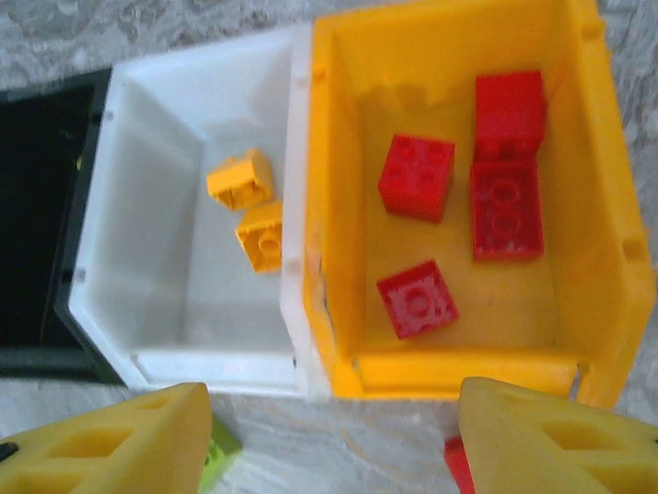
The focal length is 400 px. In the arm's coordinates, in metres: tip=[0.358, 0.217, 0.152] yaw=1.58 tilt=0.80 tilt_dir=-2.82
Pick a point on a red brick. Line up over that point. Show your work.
Red brick: pixel (455, 463)
Going straight down, the gripper lands at: (398, 386)
Gap right in the image ≈ 0.021 m
Gap up in the image ≈ -0.033 m
Image right, in the arm's axes = (cos(yaw), sin(yaw)) = (cos(1.58), sin(1.58)) = (-0.009, 1.000)
Image up, in the arm's axes = (-sin(yaw), cos(yaw)) = (-1.000, -0.009)
Move = gap right * image right + gap up * image up = 0.021 * (-0.009, 1.000) + (-0.033) * (-1.000, -0.009) = (0.033, 0.021) m
Target = tip + move = (0.358, 0.217) + (0.033, 0.021) = (0.391, 0.238) m
Distance to move = sqrt(0.033^2 + 0.021^2) = 0.039 m
Lined up already (within 0.02 m)? 0.039 >= 0.02, so no
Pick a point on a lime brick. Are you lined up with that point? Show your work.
Lime brick: pixel (218, 453)
Going straight down, the gripper lands at: (398, 386)
Gap right in the image ≈ -0.103 m
Gap up in the image ≈ -0.035 m
Image right, in the arm's axes = (cos(yaw), sin(yaw)) = (cos(1.58), sin(1.58)) = (-0.009, 1.000)
Image up, in the arm's axes = (-sin(yaw), cos(yaw)) = (-1.000, -0.009)
Move = gap right * image right + gap up * image up = -0.103 * (-0.009, 1.000) + (-0.035) * (-1.000, -0.009) = (0.036, -0.103) m
Target = tip + move = (0.358, 0.217) + (0.036, -0.103) = (0.394, 0.114) m
Distance to move = sqrt(0.036^2 + (-0.103)^2) = 0.109 m
Lined up (within 0.02 m)? 0.109 >= 0.02, so no
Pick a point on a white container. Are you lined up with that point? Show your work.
White container: pixel (206, 365)
Going straight down, the gripper lands at: (398, 386)
Gap right in the image ≈ -0.098 m
Gap up in the image ≈ 0.011 m
Image right, in the arm's axes = (cos(yaw), sin(yaw)) = (cos(1.58), sin(1.58)) = (-0.009, 1.000)
Image up, in the arm's axes = (-sin(yaw), cos(yaw)) = (-1.000, -0.009)
Move = gap right * image right + gap up * image up = -0.098 * (-0.009, 1.000) + 0.011 * (-1.000, -0.009) = (-0.010, -0.098) m
Target = tip + move = (0.358, 0.217) + (-0.010, -0.098) = (0.348, 0.119) m
Distance to move = sqrt((-0.010)^2 + (-0.098)^2) = 0.099 m
Lined up (within 0.02 m)? 0.099 >= 0.02, so no
